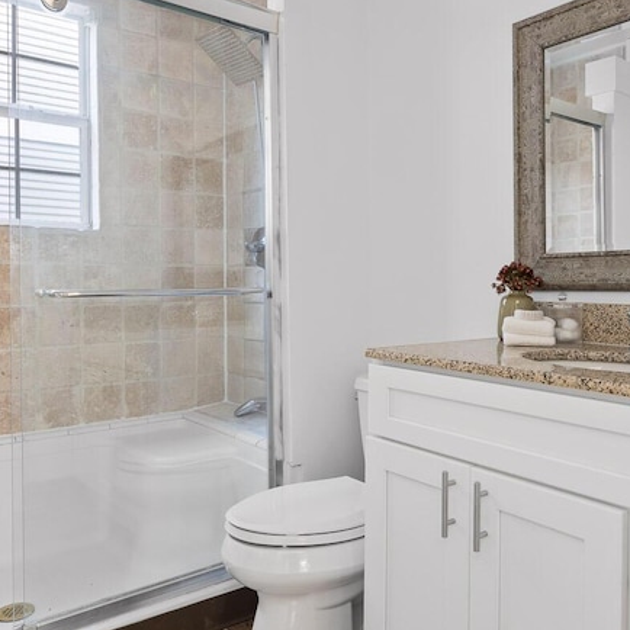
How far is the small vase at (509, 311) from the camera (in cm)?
185.0
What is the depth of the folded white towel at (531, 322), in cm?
174.5
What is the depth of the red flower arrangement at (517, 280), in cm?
190.2
